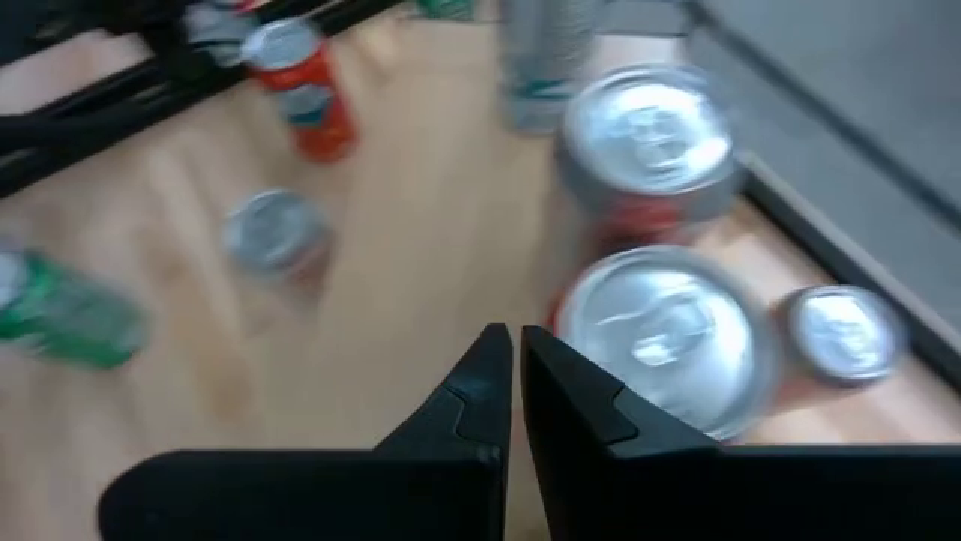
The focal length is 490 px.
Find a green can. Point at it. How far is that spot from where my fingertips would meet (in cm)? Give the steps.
Where the fingertips would meet: pixel (525, 348), depth ≈ 10.9 cm
Green can: pixel (71, 322), depth ≈ 34.1 cm
Forward = object depth - fingertip depth = 34.1 - 10.9 = 23.2 cm
Right of the fingertips ≈ -29.8 cm
Down from the fingertips ≈ 2.2 cm
Distance = √(forward² + right² + down²) = √(23.2² + (-29.8)² + 2.2²) = 37.8 cm
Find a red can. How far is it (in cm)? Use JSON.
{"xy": [286, 47], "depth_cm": 38.6}
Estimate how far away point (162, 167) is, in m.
0.49
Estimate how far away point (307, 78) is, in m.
0.39
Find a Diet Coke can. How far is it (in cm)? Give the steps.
Location: (649, 170)
Opposite edges: (559, 182), (731, 135)
Apparent size = √((731 - 559)² + (182 - 135)²) = 178 px
Actual size ≈ 5.6 cm
Depth = focal length · actual size / apparent size = 490 · 5.6 / 178 = 15.4 cm
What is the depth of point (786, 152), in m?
1.47
